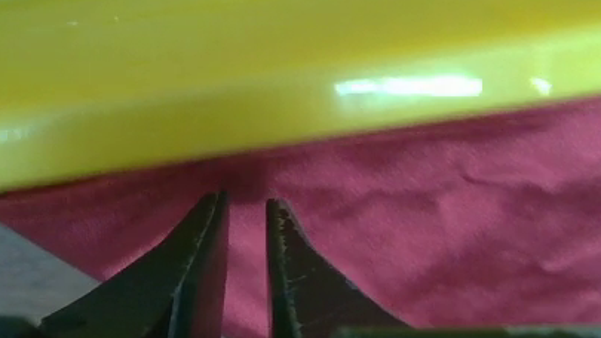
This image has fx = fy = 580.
1. Along the gripper's pointing direction, how far is the fingertip plane from the red cloth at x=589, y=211 (cm)?
1.6
2. If I wanted my jaws lined up with the red cloth, how far would I slide sideways (cm)? Positive means right.
10.6
